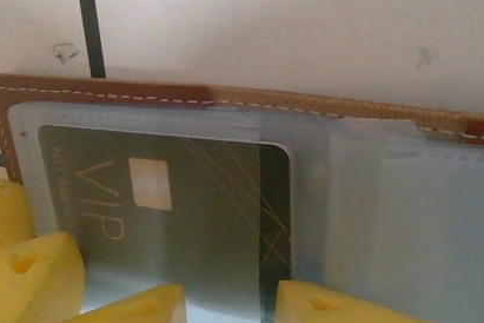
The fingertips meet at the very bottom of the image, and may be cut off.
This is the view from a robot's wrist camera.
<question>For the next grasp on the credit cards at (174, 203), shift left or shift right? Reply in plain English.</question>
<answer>left</answer>
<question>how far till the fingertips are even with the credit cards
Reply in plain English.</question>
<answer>Roughly 0.8 cm.</answer>
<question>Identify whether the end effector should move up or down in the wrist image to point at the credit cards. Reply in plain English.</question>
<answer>Up, in the camera frame.</answer>
